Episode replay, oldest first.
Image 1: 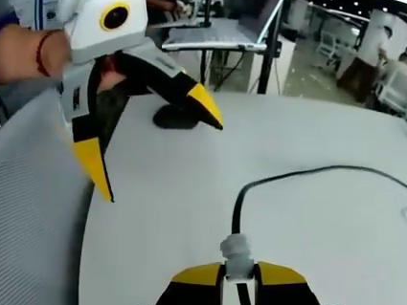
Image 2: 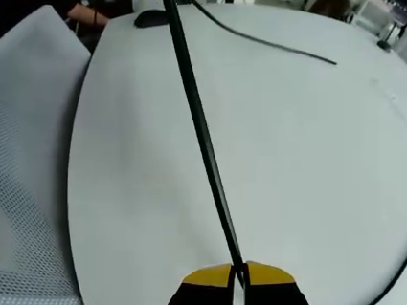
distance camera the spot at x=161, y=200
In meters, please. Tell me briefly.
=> Maybe 0.176 metres.
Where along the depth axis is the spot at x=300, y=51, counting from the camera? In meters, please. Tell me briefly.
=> Estimated at 0.345 metres.
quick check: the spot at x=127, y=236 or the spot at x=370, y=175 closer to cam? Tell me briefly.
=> Looks like the spot at x=127, y=236.
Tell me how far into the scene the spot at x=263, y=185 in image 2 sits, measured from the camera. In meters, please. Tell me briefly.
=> Approximately 0.185 metres.
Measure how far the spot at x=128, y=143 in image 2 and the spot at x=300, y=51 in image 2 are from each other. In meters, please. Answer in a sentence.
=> They're about 0.365 metres apart.
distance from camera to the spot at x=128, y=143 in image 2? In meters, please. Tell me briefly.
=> 0.211 metres or so.
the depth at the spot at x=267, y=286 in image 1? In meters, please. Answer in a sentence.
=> The depth is 0.075 metres.
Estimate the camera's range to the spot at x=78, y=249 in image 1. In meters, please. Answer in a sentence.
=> It's about 0.236 metres away.
